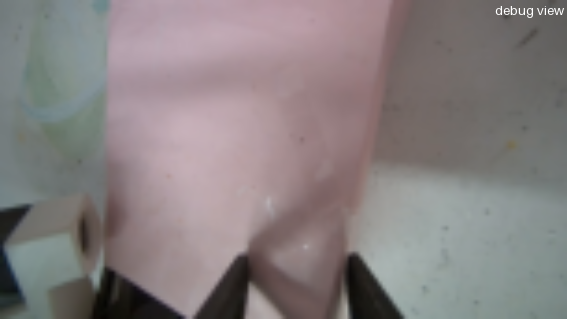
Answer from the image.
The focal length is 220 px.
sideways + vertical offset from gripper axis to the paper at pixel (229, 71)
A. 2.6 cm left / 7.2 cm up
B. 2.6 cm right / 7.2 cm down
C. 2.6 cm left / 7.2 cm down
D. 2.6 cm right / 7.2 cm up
A
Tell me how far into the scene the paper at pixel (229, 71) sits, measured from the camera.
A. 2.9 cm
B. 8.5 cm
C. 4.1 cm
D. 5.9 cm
B
